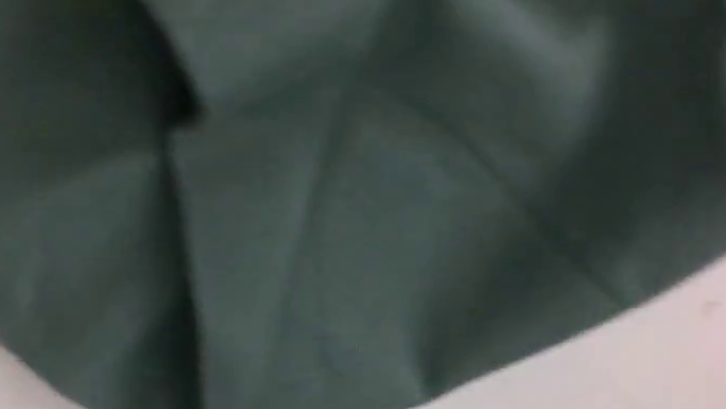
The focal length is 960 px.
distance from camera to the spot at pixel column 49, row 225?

184 mm

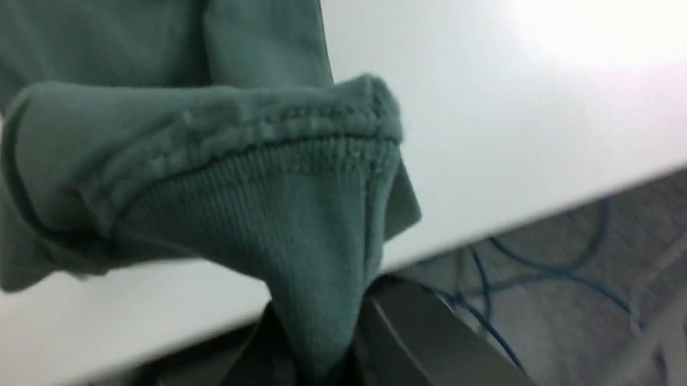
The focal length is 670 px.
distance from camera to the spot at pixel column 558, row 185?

396 mm

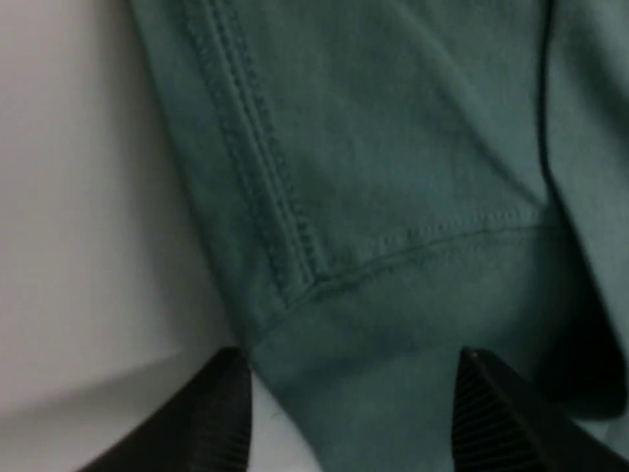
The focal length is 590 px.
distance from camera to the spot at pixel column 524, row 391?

95 mm

